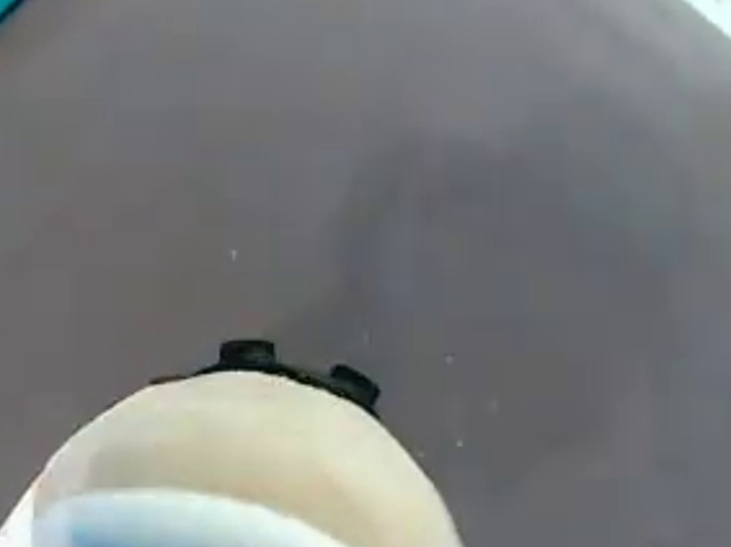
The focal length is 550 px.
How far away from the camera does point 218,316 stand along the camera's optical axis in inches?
6.29

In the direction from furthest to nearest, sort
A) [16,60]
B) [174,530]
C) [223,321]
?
[16,60] > [223,321] > [174,530]

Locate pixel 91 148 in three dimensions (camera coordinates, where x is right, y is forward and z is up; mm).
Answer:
(-93, 174, 49)

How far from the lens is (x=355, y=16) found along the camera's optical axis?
22.6 centimetres

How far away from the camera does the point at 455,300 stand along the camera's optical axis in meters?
0.181

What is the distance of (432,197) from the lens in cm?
19.4

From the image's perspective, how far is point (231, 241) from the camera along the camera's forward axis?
0.170 metres

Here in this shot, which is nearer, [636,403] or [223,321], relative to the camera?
[223,321]

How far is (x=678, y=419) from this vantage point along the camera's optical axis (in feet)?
0.621

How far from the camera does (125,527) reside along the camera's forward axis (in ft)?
0.149

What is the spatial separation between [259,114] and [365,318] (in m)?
0.085

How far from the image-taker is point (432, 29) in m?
0.234

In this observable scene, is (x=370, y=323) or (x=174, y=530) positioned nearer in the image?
(x=174, y=530)

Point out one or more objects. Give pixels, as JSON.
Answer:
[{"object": "padded heel collar", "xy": [251, 527]}]

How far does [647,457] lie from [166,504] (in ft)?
0.622

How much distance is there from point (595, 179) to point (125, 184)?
186 mm

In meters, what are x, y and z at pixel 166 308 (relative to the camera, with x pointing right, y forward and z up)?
(-0.060, 0.157, -0.010)

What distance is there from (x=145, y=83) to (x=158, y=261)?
78 millimetres
